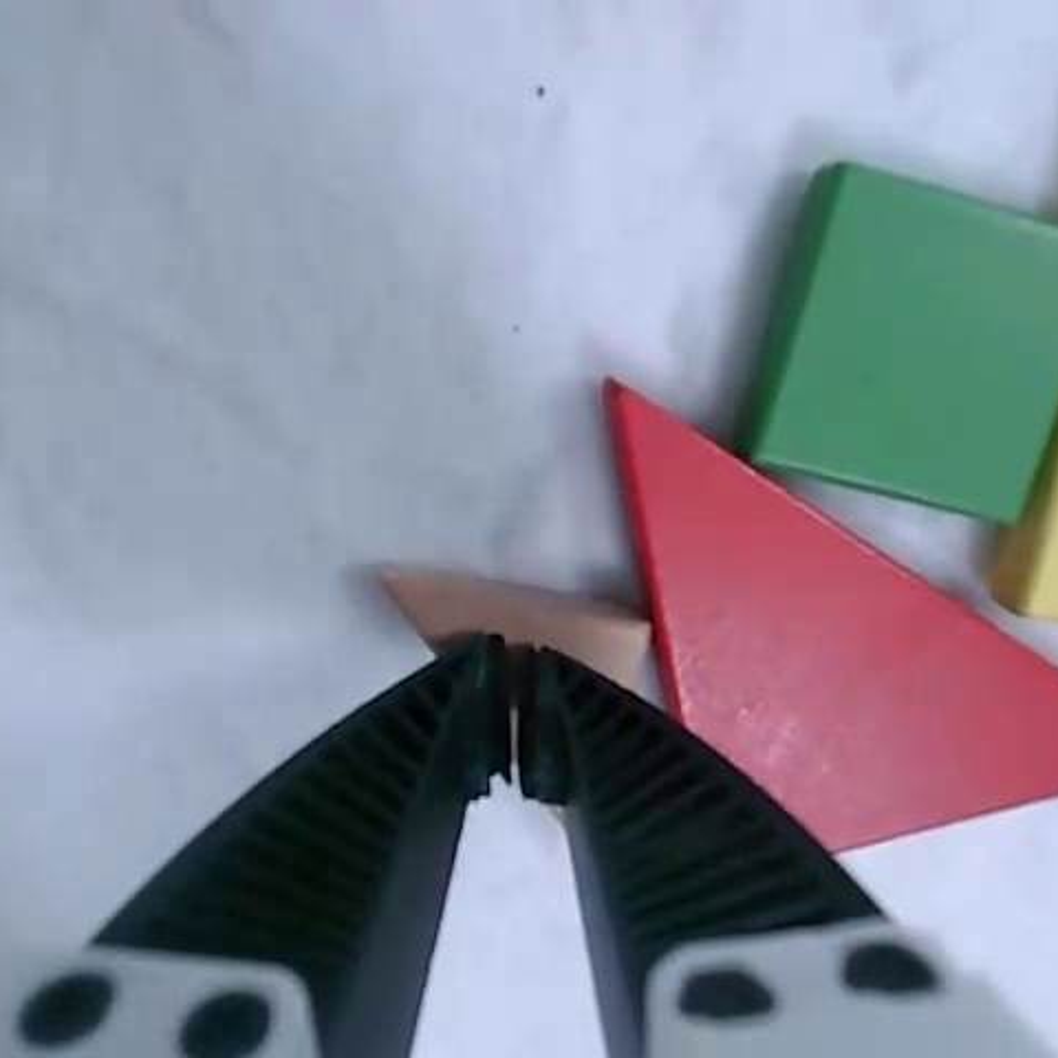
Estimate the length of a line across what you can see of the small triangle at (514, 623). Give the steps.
Physical size: about 3.3 cm
Endpoints: (390, 598), (647, 650)
Apparent size = sqrt((647 - 390)^2 + (650 - 598)^2) = 262 px
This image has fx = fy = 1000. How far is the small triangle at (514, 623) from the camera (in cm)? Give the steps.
Distance = focal length * physical size / apparent size = 1000 * 3.3 / 262 = 12.6 cm
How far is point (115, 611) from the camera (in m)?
0.13
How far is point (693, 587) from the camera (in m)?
0.12
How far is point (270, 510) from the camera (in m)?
0.12
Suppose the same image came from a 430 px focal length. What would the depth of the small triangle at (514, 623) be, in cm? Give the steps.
Distance = focal length * physical size / apparent size = 430 * 3.3 / 262 = 5.4 cm
